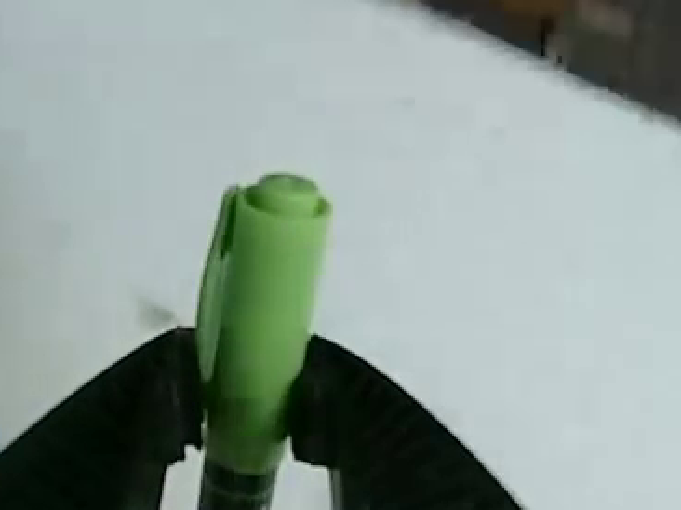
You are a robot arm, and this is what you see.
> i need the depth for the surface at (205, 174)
approximately 0.341 m
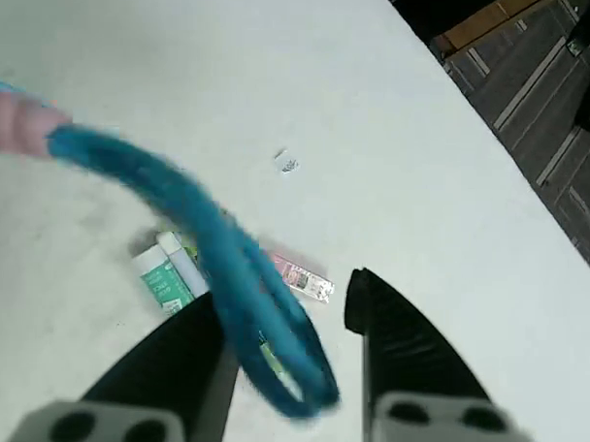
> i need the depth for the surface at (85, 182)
approximately 0.265 m
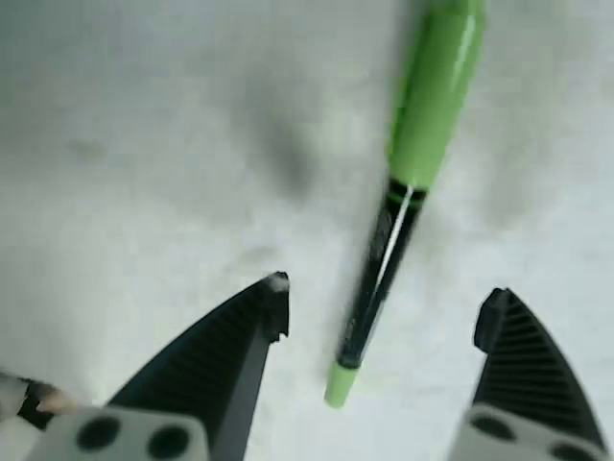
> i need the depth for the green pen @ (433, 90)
approximately 0.121 m
